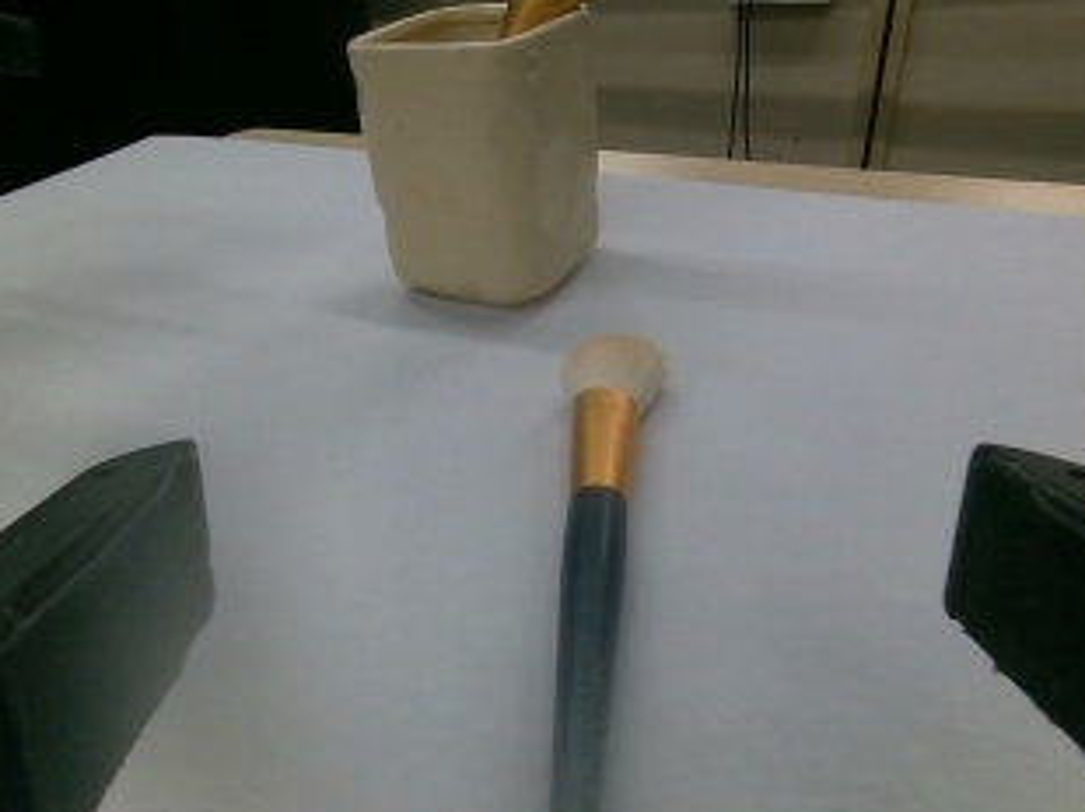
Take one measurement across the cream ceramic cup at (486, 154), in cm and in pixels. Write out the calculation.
Real size ≈ 9.6 cm
Opposite edges: (373, 166), (596, 144)
Size in the image = sqrt((596 - 373)^2 + (166 - 144)^2) = 224 px
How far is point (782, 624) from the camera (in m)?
0.188
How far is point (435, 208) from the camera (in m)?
0.314
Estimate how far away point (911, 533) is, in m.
0.207
